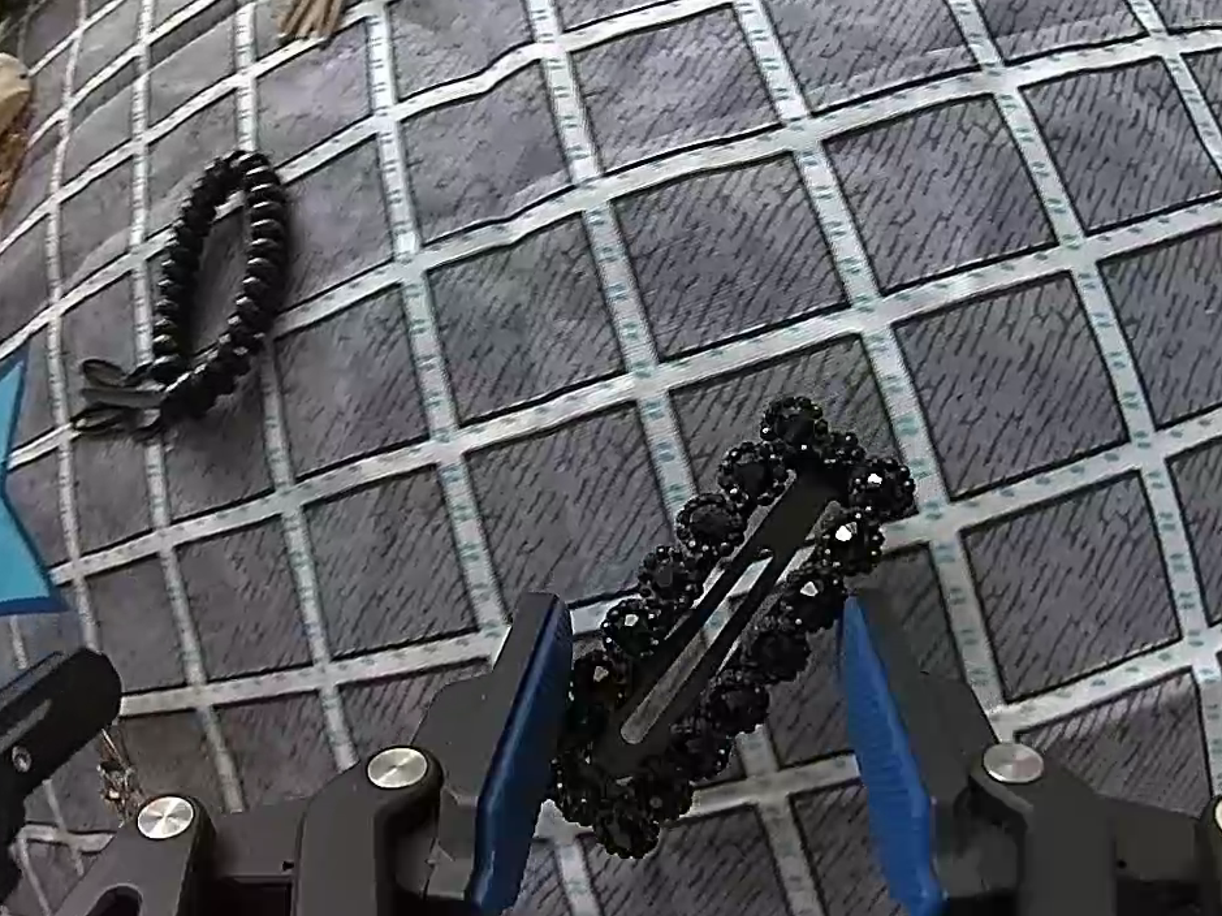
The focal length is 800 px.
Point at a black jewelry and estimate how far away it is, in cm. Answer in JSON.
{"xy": [175, 387], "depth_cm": 15.9}
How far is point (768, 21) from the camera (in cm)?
15.6
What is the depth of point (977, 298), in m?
0.14
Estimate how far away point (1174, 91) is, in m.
0.14
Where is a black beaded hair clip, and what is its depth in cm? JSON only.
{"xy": [659, 704], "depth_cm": 11.6}
